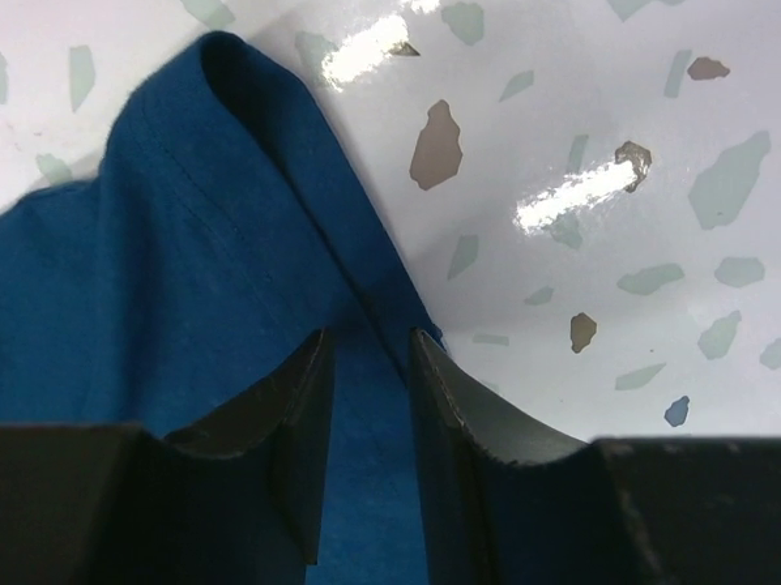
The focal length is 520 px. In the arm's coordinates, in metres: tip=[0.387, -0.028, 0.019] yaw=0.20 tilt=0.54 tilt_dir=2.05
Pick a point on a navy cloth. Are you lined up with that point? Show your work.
Navy cloth: at (137, 291)
Going straight down, the gripper lands at: (372, 332)
Offset right in the picture ≈ -0.069 m
Offset up in the picture ≈ 0.012 m
Picture right, in the arm's axes = (cos(yaw), sin(yaw)) = (cos(0.20), sin(0.20)) = (0.980, 0.199)
Picture up, in the arm's axes = (-sin(yaw), cos(yaw)) = (-0.199, 0.980)
Move = offset right × picture right + offset up × picture up = -0.069 × (0.980, 0.199) + 0.012 × (-0.199, 0.980) = (-0.070, -0.002) m
Goal = tip + move = (0.387, -0.028) + (-0.070, -0.002) = (0.317, -0.030) m
Length of the move = √((-0.070)² + (-0.002)²) = 0.070 m
Lined up (within 0.02 m)? 0.070 ≥ 0.02, so no
